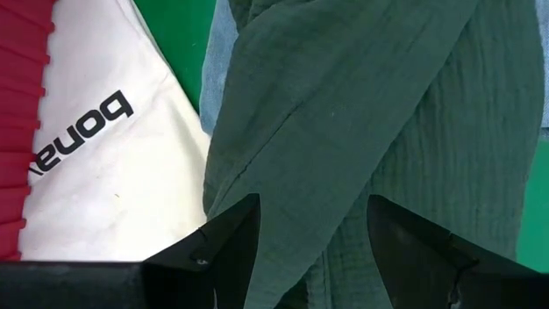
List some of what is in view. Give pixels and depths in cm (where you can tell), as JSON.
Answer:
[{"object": "dark grey-green garment", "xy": [364, 103]}, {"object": "white tote bag", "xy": [110, 155], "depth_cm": 26.4}]

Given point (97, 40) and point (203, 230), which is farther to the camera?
point (97, 40)

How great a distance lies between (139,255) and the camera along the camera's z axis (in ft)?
0.822

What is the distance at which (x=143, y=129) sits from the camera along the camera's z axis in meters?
0.259

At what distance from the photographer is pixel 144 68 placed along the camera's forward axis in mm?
263

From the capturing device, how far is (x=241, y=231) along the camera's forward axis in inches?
3.11

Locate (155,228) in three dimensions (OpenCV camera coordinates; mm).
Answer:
(-104, 65, 249)

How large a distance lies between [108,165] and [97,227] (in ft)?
0.191

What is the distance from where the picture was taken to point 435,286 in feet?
0.205

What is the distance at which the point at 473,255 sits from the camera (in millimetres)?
61

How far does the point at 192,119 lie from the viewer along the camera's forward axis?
9.81 inches

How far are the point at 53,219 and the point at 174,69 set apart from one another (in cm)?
18.5

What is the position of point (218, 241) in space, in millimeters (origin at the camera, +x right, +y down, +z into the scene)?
(-13, 21, 68)

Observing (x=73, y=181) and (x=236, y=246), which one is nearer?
(x=236, y=246)

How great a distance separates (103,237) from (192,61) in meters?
0.180

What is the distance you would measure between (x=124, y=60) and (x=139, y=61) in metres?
0.016

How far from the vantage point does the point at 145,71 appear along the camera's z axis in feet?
0.860

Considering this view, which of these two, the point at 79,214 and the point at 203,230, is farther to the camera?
the point at 79,214
